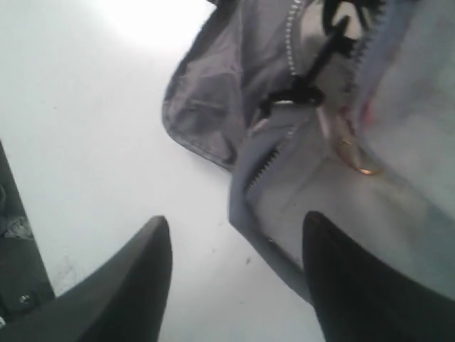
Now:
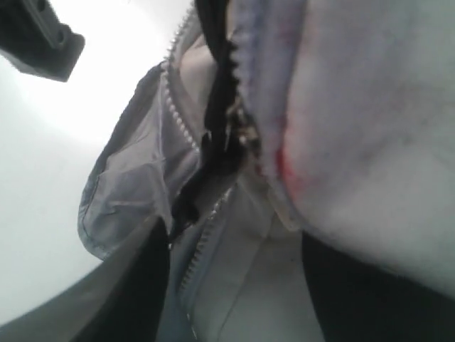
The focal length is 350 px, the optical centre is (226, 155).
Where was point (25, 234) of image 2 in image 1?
[113, 116]
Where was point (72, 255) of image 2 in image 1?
[155, 139]
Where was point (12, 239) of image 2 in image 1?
[100, 118]
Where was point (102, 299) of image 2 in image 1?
on the gripper
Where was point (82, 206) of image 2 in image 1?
[165, 100]
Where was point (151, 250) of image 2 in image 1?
on the gripper
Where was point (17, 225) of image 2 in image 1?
[105, 107]
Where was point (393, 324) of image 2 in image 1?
on the gripper
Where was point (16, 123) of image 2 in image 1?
[106, 16]
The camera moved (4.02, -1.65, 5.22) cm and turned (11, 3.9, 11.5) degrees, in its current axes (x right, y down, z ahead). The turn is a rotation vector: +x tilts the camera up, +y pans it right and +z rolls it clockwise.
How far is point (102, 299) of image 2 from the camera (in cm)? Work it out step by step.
In image 1: it moves with the camera, so can't triangulate
Depth ≈ 7.2 cm
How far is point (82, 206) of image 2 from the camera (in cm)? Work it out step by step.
In image 1: (165, 100)
Lens distortion: small
Without the rotation = (165, 100) rotated by (-11, -3.9, -11.5) degrees = (138, 183)
Disparity in x = 138 - 82 = 56 px
Pixels from centre = 138 - 226 = -88 px
Depth = (focal length × move right - pixels from centre × move ahead) / disparity = (350 × 4.02 - (-88) × 5.22) / 56 = (1407 - (-459.36)) / 56 = 1866.36 / 56 = 33.3 cm
